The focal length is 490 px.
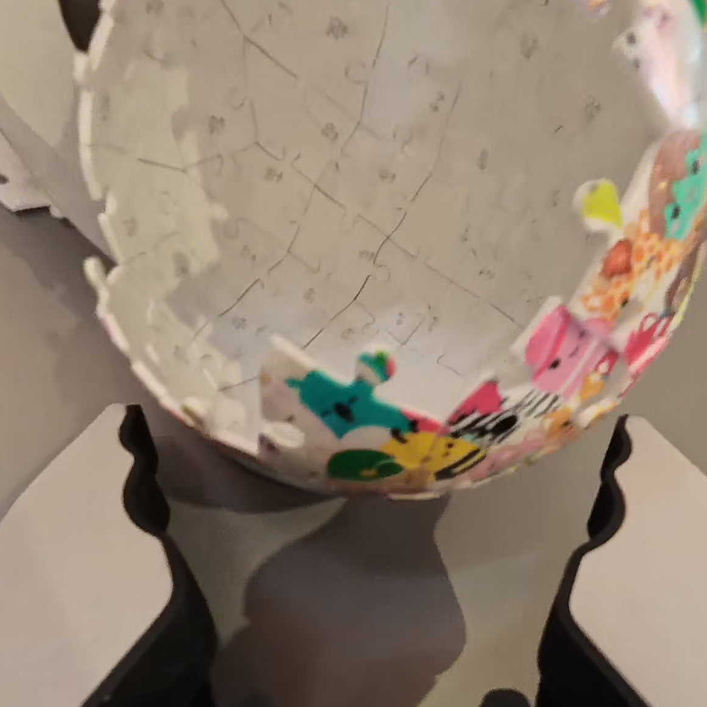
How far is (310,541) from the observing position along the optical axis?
0.147m

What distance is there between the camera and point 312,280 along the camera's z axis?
0.253ft

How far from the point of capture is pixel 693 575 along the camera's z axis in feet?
0.223

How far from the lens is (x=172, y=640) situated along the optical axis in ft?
0.203

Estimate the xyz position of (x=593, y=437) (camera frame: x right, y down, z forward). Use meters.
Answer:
(0.103, 0.037, 0.202)

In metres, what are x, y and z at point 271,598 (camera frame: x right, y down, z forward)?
(-0.024, 0.072, 0.135)

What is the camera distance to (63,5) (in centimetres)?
12.7

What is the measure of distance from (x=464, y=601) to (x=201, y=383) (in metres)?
0.116

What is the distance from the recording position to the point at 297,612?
5.32 inches

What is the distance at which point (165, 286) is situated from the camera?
9.7cm

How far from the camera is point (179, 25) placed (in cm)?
9.1

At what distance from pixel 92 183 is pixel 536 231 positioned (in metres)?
0.082

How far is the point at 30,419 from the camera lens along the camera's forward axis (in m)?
0.141

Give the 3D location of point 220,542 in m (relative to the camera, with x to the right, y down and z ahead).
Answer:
(-0.039, 0.056, 0.139)

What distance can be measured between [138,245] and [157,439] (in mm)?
69
